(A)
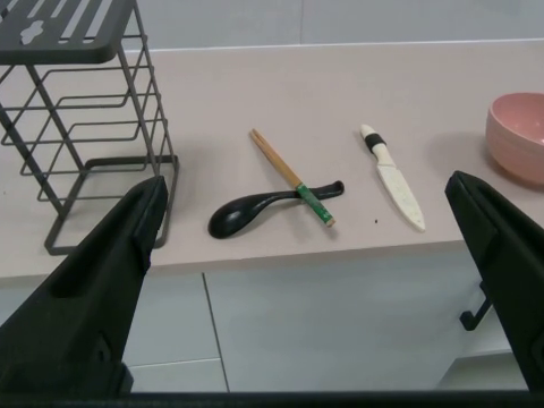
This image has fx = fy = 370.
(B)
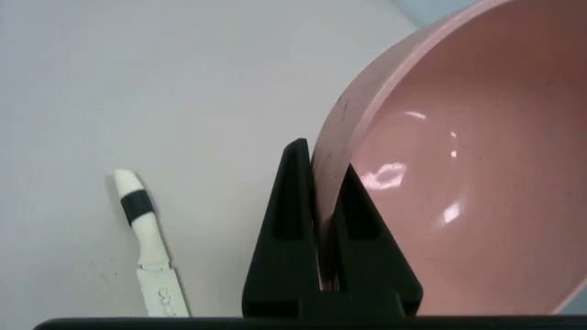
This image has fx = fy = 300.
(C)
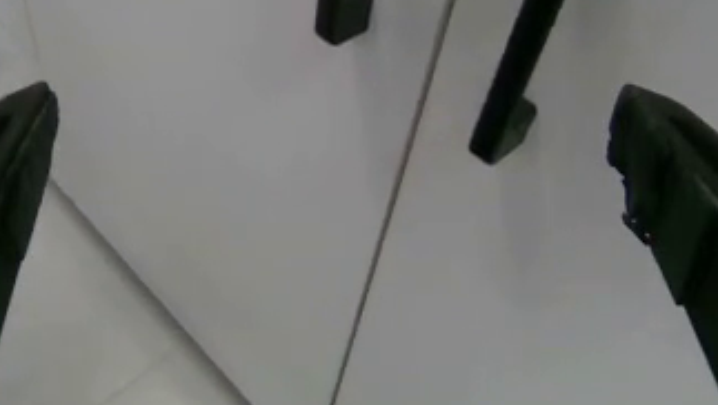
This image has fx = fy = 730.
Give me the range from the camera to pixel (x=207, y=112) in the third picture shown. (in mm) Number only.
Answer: 438
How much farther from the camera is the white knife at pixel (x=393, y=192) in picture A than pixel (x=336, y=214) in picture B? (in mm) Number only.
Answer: 344
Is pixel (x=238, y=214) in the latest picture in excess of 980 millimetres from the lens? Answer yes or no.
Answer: no
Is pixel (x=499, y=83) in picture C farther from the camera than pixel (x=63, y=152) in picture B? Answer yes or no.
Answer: no
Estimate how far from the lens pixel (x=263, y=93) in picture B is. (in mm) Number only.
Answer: 417
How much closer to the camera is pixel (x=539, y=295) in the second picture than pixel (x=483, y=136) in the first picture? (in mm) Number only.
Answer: 397
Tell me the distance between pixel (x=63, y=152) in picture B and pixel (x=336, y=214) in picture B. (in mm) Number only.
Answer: 321
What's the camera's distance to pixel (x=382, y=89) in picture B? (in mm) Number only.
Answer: 79
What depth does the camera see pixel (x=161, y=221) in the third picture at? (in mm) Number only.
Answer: 612
